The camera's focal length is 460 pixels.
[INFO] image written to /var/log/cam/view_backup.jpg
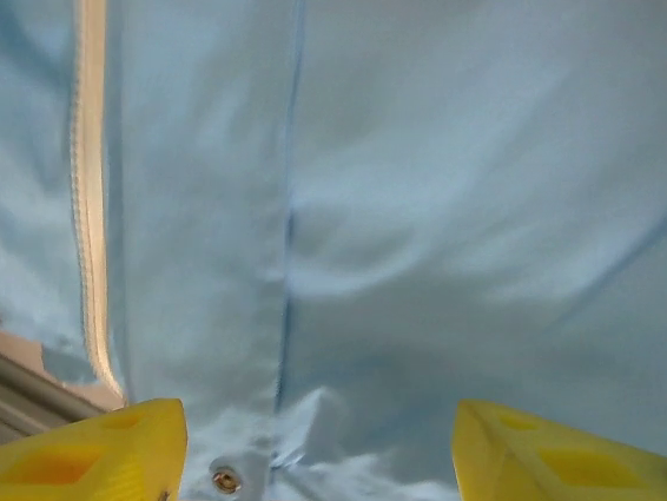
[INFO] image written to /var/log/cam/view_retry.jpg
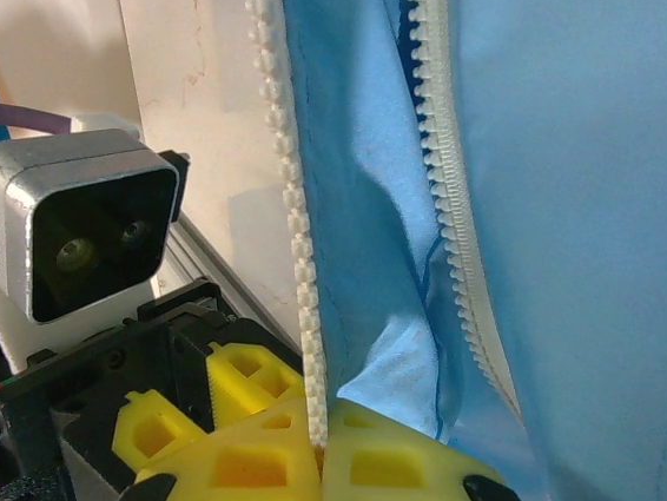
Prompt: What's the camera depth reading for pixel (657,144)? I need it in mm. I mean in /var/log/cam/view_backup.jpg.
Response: About 108 millimeters from the camera.

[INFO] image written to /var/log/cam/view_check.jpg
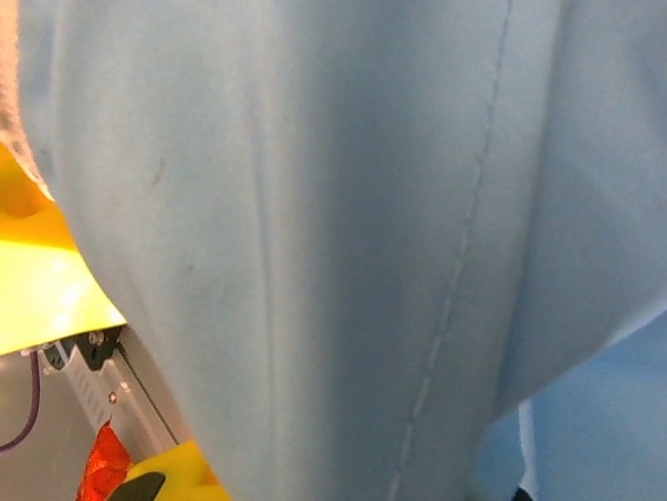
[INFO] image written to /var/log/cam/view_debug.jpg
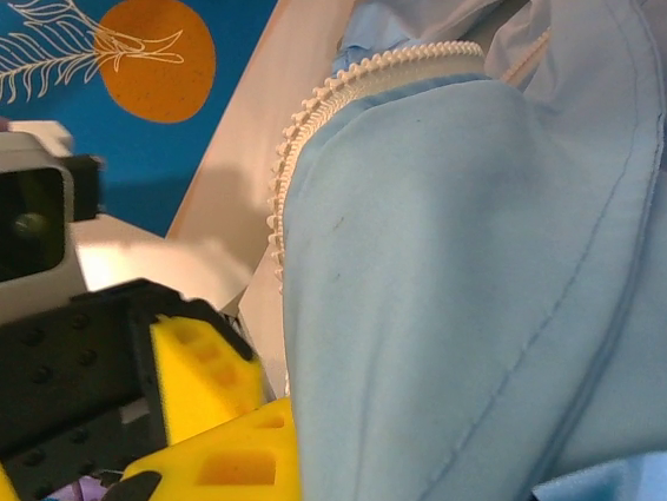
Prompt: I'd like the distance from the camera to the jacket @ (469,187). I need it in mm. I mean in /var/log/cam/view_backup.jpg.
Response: Around 122 millimeters.

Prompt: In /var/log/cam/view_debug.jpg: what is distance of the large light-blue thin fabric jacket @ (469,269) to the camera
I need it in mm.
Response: About 66 millimeters from the camera.

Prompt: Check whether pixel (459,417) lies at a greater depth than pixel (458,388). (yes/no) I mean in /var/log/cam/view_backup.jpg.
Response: no

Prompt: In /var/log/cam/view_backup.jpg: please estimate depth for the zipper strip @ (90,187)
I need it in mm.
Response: Its depth is about 156 millimeters.

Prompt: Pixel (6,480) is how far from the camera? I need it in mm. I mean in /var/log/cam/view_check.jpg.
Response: Approximately 517 millimeters.

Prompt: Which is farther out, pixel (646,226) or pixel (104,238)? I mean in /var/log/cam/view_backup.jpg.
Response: It's pixel (104,238).

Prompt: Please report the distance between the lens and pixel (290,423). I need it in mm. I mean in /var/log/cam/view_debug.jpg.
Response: 79 millimeters, roughly.

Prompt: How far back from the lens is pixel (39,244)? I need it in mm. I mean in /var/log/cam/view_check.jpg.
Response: Depth: 83 millimeters.

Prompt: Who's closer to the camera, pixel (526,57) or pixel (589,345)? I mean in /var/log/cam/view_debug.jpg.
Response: Going with pixel (589,345).

